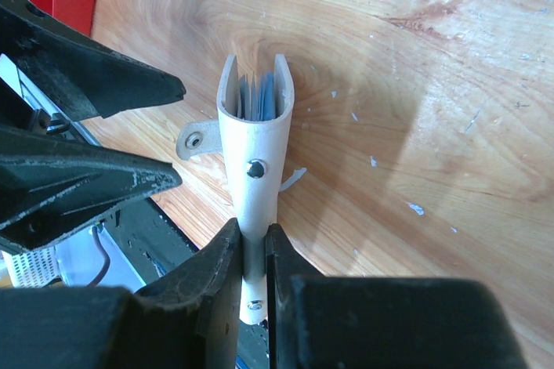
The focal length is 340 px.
Robot, how far are your fingertips from the card holder at <257, 153>, in m? Digits only.
Answer:
0.052
